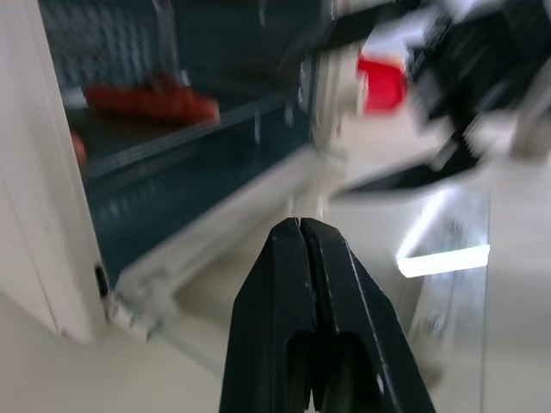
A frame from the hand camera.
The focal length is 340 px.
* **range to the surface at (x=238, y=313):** 6.7 cm
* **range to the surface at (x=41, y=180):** 13.4 cm
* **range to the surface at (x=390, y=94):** 58.3 cm
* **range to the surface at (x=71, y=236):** 15.2 cm
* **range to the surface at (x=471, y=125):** 16.9 cm
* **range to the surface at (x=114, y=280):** 18.6 cm
